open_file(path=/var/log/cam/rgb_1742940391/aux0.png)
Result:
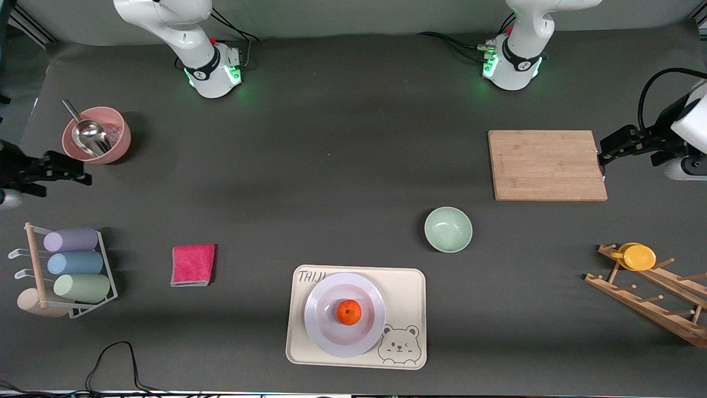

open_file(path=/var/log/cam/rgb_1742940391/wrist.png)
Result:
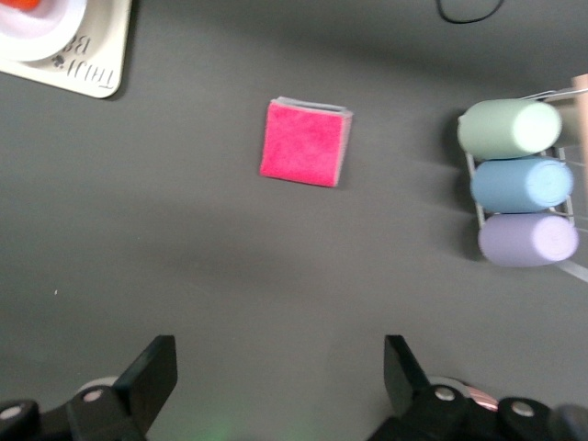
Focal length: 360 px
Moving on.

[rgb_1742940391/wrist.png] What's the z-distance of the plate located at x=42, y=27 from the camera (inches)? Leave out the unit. 21.8
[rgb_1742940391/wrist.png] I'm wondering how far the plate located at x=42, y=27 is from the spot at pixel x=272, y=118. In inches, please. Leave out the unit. 15.4
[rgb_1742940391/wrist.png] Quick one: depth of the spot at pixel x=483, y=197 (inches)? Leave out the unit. 18.6
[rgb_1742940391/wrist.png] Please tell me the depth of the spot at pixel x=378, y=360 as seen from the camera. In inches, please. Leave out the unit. 24.4
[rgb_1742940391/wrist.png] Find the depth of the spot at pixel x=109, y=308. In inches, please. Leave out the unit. 25.5
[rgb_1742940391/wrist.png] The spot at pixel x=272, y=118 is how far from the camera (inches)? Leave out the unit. 21.2
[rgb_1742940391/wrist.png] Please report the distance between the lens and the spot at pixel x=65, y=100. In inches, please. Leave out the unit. 22.7
